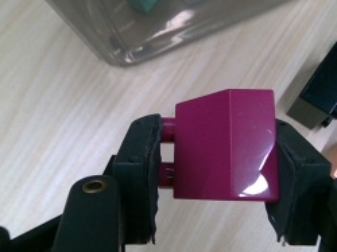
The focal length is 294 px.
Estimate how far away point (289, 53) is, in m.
0.209
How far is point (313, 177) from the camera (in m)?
0.075
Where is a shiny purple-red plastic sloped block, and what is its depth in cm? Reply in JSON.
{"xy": [227, 144], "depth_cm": 9.0}
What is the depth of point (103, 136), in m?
0.202
